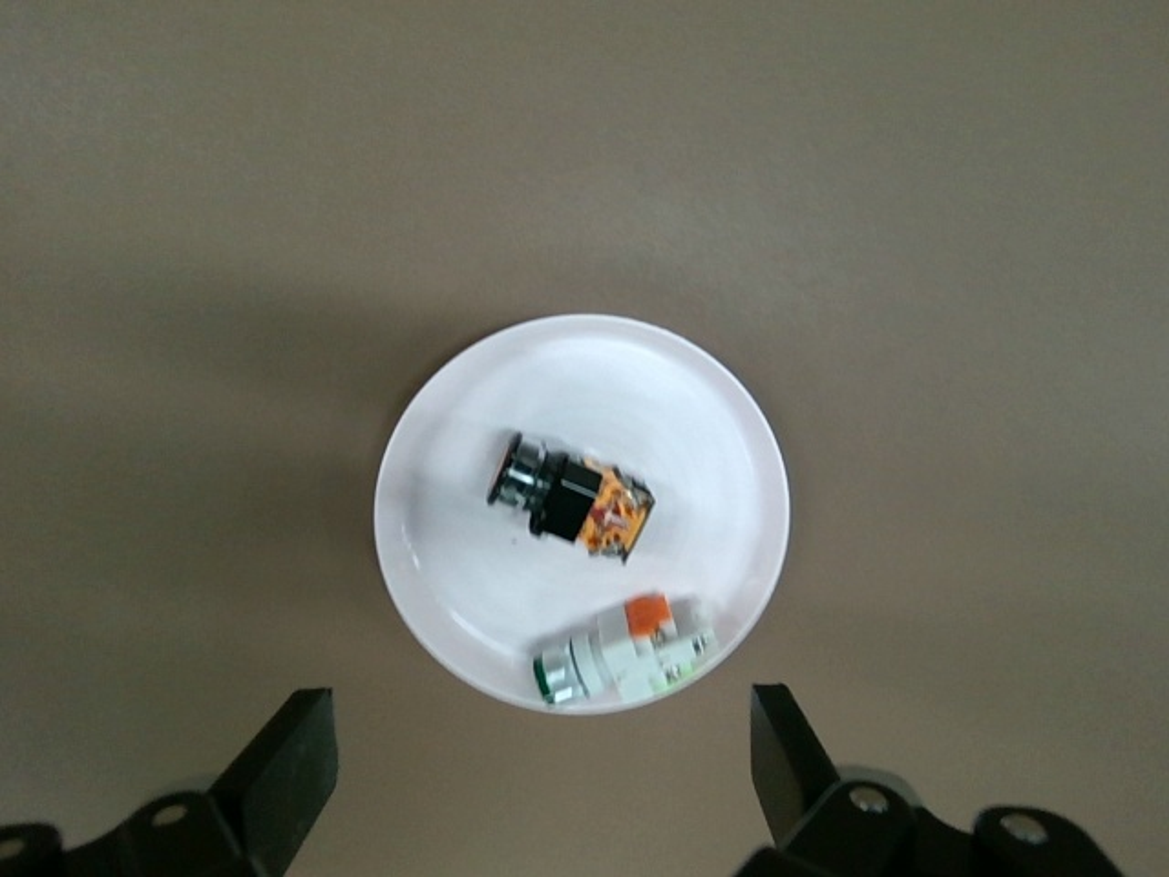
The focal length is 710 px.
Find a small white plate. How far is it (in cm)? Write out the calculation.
Location: (610, 388)
Edge pixels: (375, 514), (788, 514)
Span in the image = 788 - 375 = 413 px
True span ≈ 18.6 cm
Distance = focal length · true span / span in the image = 710 · 18.6 / 413 = 32.0 cm
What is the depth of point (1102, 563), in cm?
35.1
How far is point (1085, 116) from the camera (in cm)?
30.7
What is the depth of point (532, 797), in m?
0.363
